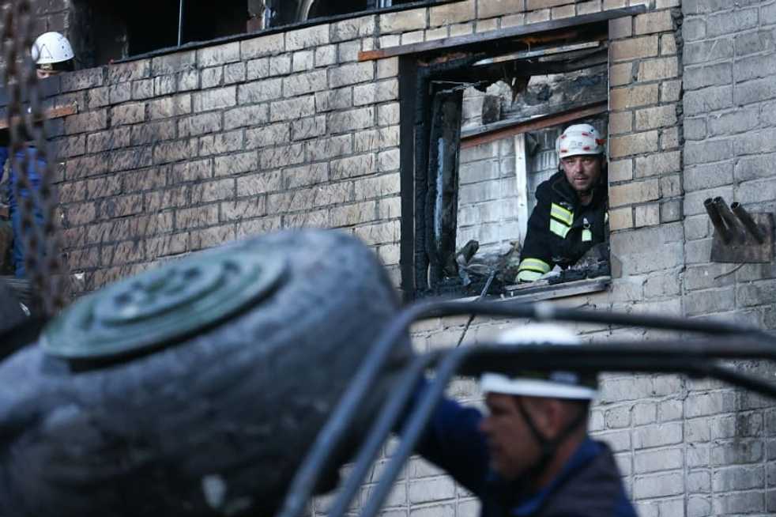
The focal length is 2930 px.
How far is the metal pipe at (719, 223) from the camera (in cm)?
1556.0
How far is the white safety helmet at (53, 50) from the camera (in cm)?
1987.0
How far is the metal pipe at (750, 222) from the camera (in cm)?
1542.7
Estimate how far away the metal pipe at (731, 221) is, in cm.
1547.6
